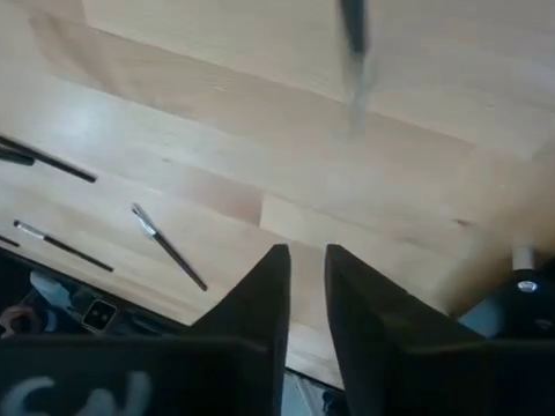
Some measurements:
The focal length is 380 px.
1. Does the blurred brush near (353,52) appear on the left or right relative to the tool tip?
right
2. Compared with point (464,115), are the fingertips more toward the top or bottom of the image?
bottom
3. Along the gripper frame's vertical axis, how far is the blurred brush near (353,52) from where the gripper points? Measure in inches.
2.4 inches up
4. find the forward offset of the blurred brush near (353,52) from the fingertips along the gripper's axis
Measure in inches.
around 3.9 inches
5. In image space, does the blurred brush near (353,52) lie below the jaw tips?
no
